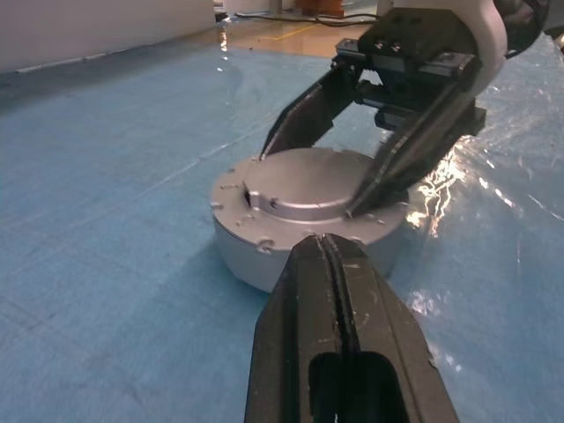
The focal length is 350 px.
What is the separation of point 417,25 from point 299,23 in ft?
2.833

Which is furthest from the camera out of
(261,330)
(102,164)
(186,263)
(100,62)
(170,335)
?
(100,62)

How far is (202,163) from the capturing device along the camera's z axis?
10.22 inches

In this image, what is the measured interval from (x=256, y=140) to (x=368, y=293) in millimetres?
239

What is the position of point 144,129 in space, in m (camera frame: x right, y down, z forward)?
(-0.129, -0.082, 0.316)

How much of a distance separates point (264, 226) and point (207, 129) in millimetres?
207

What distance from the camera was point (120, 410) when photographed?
114 millimetres

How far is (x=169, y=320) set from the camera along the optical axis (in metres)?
0.144

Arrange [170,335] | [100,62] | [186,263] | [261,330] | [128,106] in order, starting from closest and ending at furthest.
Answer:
[261,330] → [170,335] → [186,263] → [128,106] → [100,62]

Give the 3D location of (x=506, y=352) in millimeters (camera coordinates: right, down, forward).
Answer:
(86, 51, 132)

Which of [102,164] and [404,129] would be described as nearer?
[404,129]

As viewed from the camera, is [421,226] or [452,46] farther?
[421,226]

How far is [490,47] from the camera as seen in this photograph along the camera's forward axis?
0.152m

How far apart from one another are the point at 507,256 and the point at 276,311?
16.1 centimetres

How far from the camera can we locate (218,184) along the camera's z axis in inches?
6.38

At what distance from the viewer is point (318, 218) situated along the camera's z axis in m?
0.136

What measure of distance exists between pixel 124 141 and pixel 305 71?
288 mm

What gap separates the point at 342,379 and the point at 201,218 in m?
0.154

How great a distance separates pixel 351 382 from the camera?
6.2 cm

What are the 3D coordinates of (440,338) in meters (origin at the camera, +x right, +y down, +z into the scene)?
(0.062, 0.048, 0.137)

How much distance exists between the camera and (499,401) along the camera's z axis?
0.116 metres

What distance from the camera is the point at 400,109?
176mm

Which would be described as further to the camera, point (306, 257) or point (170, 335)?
point (170, 335)
